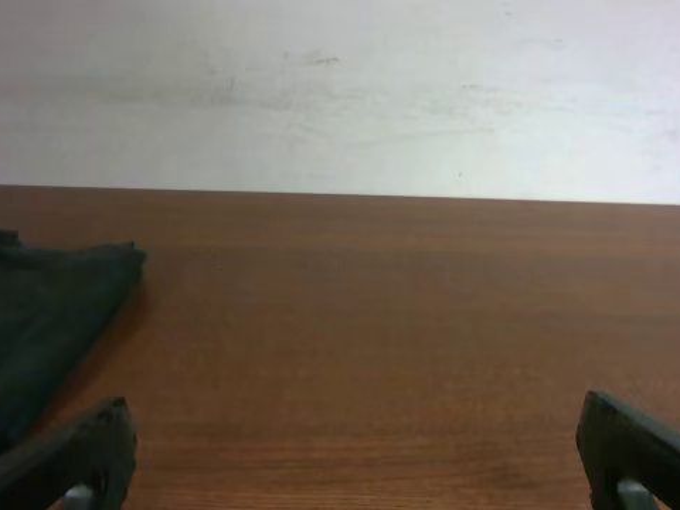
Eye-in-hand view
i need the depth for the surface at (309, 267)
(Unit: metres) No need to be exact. Approximately 0.47 m.
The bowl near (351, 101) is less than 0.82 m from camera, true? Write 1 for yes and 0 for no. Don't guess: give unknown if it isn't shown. unknown
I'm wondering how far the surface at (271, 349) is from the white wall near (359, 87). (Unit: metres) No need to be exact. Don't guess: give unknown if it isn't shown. Approximately 0.36 m.
